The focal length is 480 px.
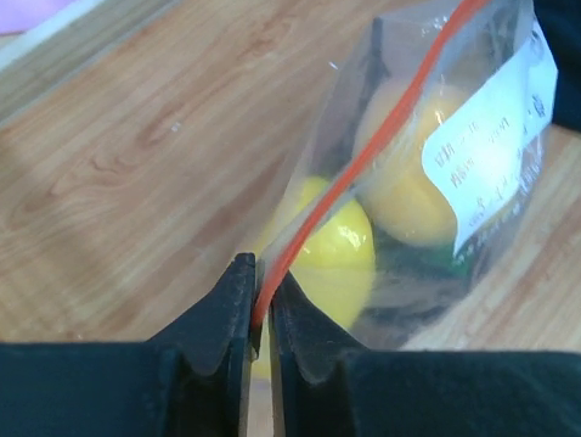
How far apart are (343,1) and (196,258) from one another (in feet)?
0.920

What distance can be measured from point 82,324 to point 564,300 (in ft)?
1.206

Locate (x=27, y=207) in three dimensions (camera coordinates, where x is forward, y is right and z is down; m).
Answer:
(0.350, -0.202, -0.008)

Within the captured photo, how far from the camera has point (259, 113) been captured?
0.400 meters

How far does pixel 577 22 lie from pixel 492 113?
280 millimetres

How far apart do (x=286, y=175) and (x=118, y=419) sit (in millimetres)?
355

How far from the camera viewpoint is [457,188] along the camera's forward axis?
211mm

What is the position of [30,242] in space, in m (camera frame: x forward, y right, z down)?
(0.343, -0.194, 0.018)

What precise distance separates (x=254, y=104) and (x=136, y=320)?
200 millimetres

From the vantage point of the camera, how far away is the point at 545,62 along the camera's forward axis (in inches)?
9.54

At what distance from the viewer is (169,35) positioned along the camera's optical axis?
41.3 cm

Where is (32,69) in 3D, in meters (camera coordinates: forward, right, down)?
(0.350, -0.199, -0.114)

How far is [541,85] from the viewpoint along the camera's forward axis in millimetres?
238

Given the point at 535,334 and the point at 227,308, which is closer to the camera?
the point at 227,308

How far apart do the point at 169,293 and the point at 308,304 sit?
261mm

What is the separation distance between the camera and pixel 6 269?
13.18 inches

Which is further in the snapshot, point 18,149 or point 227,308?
point 18,149

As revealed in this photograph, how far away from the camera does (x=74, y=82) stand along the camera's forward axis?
38.7 cm

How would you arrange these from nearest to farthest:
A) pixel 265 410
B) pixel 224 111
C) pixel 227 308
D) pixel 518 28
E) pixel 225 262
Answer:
pixel 227 308 → pixel 518 28 → pixel 265 410 → pixel 225 262 → pixel 224 111

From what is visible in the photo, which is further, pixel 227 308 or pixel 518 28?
pixel 518 28

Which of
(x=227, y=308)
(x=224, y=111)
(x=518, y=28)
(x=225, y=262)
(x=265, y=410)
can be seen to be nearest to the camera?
(x=227, y=308)

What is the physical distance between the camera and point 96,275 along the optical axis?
0.342 metres

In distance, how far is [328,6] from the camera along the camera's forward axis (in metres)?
0.445
